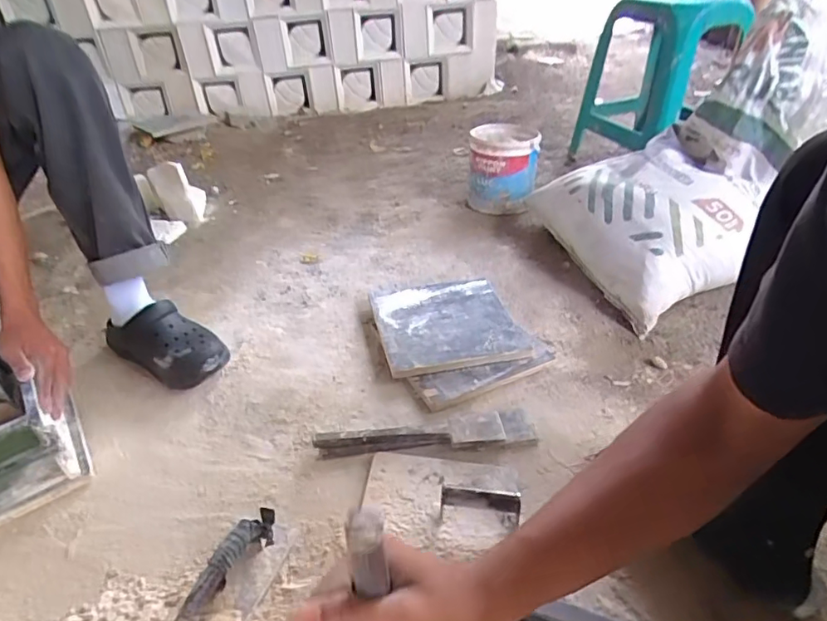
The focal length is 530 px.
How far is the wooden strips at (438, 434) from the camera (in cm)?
79.0
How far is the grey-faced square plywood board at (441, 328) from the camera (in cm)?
100.2
